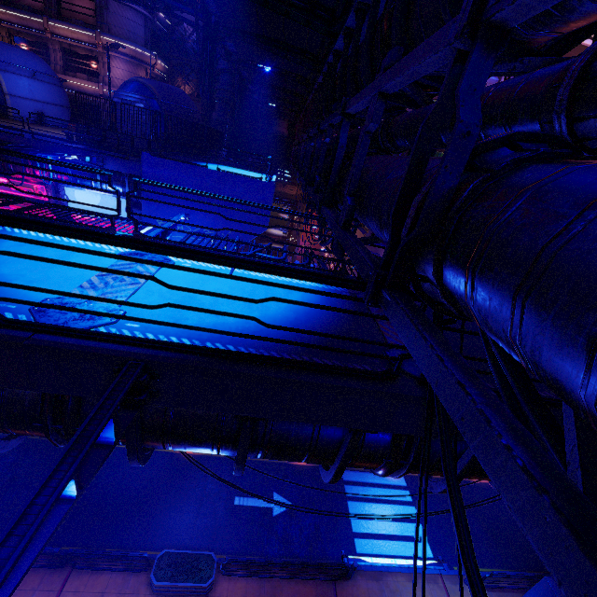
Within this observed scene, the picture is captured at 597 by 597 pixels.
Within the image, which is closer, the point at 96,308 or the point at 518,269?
the point at 518,269

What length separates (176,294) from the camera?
5.05 metres

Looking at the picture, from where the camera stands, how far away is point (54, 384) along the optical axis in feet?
11.1

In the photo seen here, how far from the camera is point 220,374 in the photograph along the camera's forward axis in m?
3.44

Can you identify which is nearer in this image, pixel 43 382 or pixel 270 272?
pixel 270 272

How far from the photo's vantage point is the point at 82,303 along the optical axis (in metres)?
4.19

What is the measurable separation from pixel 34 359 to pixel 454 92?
4805 mm

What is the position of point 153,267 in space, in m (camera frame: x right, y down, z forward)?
(-2.79, -0.60, 5.73)

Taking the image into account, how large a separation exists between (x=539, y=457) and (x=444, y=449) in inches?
81.1

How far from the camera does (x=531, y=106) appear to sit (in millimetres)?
2773

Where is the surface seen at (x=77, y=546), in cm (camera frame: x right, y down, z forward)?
(-866, 972, 1171)

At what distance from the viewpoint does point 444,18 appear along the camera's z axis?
10.4ft

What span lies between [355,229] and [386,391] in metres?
4.07

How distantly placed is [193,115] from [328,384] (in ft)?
94.8

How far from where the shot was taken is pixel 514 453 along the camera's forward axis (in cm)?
126

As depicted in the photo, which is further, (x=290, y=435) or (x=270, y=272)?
(x=290, y=435)

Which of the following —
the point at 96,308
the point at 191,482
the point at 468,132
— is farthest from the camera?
the point at 191,482

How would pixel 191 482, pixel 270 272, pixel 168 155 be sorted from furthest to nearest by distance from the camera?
1. pixel 168 155
2. pixel 191 482
3. pixel 270 272

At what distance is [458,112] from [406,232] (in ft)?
3.15

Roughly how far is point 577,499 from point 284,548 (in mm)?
15827

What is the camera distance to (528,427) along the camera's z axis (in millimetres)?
2568

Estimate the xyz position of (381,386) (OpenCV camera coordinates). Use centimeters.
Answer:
(106, 111, 378)

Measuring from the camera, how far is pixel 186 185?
16859 millimetres
